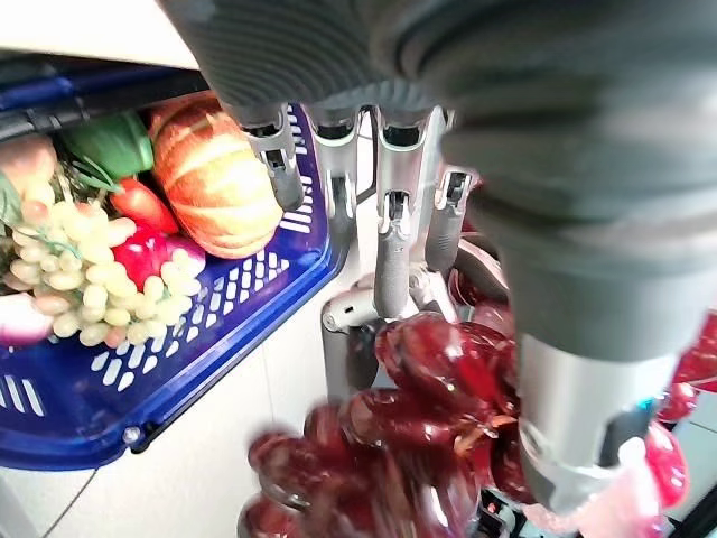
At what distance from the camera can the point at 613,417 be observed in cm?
6.3

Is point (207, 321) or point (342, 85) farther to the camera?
point (207, 321)

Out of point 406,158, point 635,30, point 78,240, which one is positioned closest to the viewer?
point 635,30

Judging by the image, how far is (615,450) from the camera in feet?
0.22

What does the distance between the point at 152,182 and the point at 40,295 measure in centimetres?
16.1

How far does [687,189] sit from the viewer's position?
37mm

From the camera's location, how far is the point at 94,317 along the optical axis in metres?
0.36

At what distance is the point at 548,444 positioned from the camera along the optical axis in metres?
0.07

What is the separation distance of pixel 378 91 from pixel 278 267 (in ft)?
1.50

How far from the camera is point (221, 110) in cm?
37.9

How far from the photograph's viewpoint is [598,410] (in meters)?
0.06

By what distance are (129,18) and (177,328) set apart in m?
0.32

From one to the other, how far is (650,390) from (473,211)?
1.67 inches

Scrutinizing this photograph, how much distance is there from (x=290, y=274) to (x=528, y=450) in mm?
449

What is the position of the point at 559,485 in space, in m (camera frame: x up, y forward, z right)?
(-0.040, 0.072, 0.040)

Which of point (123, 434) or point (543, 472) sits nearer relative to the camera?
point (543, 472)

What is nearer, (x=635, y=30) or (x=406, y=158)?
(x=635, y=30)

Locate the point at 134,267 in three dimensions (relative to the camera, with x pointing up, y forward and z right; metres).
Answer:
(0.023, 0.380, -0.246)

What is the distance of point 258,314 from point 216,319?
0.05 meters

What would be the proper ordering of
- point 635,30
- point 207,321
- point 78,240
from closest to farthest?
point 635,30
point 78,240
point 207,321

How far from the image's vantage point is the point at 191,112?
36.6 centimetres

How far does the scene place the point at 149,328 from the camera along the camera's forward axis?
39.6cm

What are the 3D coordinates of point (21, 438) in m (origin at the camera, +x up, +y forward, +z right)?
(-0.121, 0.281, -0.275)
